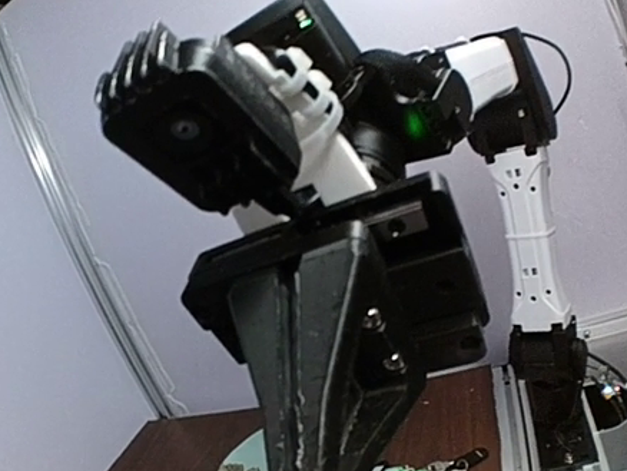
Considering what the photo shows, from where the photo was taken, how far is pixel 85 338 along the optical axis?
0.859m

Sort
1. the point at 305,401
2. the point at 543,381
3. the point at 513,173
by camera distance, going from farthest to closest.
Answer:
the point at 543,381 > the point at 513,173 > the point at 305,401

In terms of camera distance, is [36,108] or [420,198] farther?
[36,108]

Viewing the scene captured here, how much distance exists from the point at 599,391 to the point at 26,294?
93.6 centimetres

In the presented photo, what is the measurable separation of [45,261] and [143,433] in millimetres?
403

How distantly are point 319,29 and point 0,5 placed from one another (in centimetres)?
329.9

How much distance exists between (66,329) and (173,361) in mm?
234

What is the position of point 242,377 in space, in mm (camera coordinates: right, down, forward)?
(-138, 278, 910)

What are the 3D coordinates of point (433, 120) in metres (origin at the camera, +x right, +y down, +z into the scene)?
(0.062, -0.060, 0.243)

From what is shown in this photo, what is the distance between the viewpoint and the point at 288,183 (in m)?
0.129

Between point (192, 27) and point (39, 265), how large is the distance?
0.517 meters

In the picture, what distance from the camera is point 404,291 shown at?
0.158 meters

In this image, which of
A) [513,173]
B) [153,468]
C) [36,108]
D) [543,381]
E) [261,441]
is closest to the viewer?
[513,173]

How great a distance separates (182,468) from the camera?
0.723 m

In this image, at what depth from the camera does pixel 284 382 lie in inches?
4.86

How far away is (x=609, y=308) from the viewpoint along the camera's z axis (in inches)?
26.75

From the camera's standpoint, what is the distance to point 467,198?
681mm

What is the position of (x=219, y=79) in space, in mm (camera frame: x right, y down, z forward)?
(-20, -34, 101)

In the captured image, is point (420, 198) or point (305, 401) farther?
point (420, 198)

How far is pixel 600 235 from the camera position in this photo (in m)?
0.655

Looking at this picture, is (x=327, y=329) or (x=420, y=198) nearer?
(x=327, y=329)

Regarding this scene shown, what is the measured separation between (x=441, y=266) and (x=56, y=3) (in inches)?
36.02

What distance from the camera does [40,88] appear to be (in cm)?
81.6
